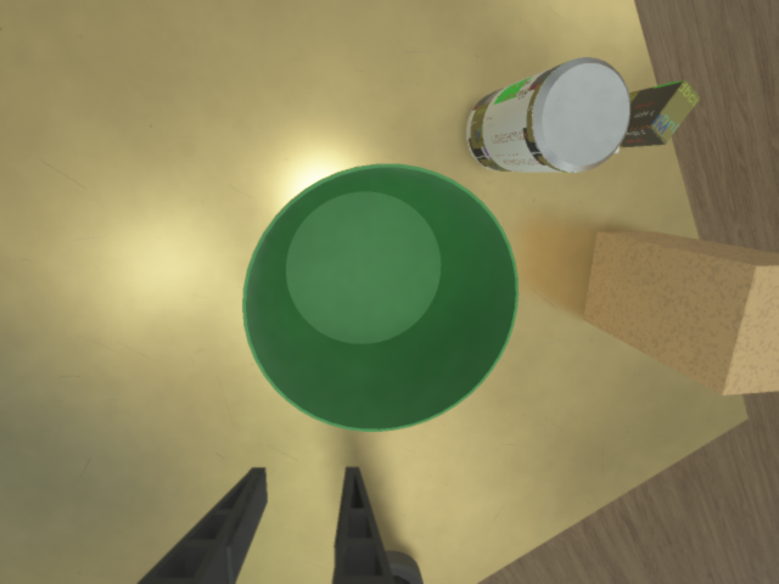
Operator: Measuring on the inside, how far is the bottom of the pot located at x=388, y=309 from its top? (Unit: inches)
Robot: 4.3
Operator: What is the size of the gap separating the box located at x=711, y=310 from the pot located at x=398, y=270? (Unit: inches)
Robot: 5.3
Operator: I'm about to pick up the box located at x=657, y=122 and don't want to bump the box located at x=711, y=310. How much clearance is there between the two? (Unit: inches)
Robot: 3.0
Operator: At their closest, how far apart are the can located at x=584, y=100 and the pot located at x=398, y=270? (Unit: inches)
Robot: 1.8
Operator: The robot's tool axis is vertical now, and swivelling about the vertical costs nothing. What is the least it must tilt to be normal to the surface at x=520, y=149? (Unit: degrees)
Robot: 90
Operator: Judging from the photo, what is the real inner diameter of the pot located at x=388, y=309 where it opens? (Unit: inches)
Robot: 7.0
